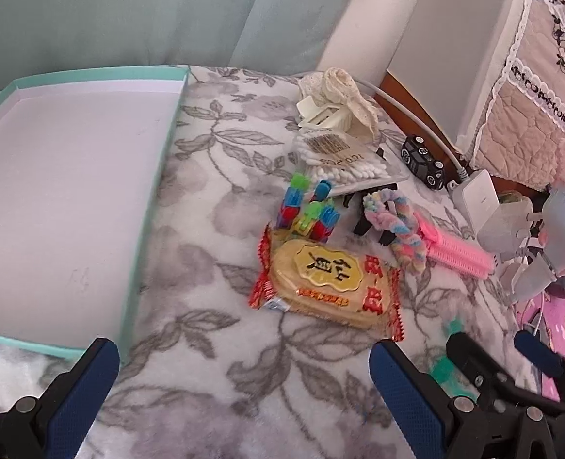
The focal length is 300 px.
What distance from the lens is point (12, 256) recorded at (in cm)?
13.4

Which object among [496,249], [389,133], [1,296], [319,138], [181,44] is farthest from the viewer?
[389,133]

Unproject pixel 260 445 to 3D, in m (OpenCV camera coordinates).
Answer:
(-0.008, 0.107, 0.120)

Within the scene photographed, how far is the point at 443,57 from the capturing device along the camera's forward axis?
1.013 feet

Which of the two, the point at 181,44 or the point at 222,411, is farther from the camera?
the point at 181,44

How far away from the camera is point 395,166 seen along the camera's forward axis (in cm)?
31.8

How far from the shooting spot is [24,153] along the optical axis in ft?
0.617

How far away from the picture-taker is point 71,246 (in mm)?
154

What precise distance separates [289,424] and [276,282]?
78 millimetres

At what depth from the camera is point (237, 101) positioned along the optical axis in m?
0.313

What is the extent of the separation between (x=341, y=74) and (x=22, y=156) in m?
0.319

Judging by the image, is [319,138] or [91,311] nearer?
[91,311]

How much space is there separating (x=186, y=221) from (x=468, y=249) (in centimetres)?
23.4

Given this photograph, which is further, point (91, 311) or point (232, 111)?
point (232, 111)

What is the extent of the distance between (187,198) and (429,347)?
0.673ft

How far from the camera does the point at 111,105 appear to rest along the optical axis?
9.98 inches

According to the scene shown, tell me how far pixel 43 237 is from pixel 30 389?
0.100 m

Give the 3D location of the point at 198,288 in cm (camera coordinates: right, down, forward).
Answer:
(-4.9, 3.4, 16.6)

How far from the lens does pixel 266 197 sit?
8.94 inches

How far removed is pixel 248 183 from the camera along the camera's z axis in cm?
23.2

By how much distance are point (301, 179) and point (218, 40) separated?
267 millimetres

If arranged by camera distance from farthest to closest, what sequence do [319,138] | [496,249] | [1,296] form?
1. [496,249]
2. [319,138]
3. [1,296]

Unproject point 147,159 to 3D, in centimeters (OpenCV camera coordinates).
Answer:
(-10.6, -5.8, 21.7)
